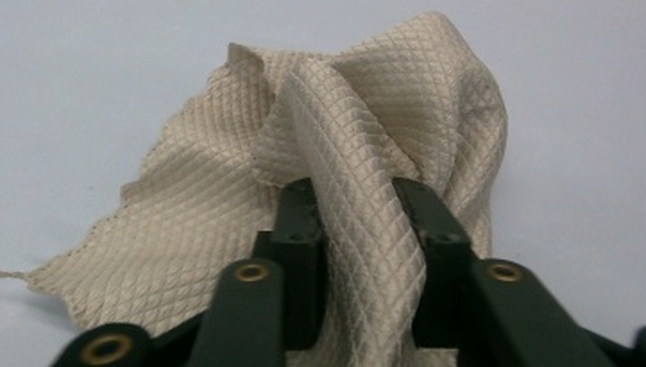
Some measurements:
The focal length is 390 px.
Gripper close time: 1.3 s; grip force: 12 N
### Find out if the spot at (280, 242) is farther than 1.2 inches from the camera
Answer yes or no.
yes

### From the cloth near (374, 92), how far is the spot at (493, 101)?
Looks like 1.2 inches.

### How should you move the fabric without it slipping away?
Keep a firm pinch on the bunched fold and lift it slowly.

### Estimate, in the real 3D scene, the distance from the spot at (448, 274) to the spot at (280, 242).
Just about 1.2 inches.

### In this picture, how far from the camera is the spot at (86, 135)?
Roughly 5.2 inches from the viewpoint.

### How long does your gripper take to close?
1.3 s

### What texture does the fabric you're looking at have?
A quilted diamond grid

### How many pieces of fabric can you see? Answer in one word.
One

